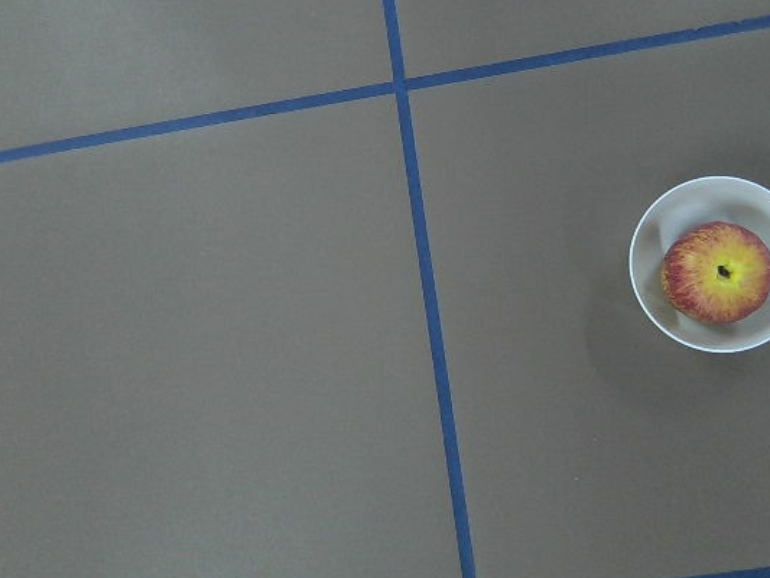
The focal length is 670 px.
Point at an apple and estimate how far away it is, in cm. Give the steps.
Pixel: (717, 273)
Opposite edges: (717, 221), (717, 322)
Apparent size = 322 - 221 = 101 px
Physical size ≈ 6.8 cm
Depth = focal length × physical size / apparent size = 670 × 6.8 / 101 = 45.1 cm
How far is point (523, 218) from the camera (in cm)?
52.2
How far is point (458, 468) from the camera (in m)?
0.505
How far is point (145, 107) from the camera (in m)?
0.562
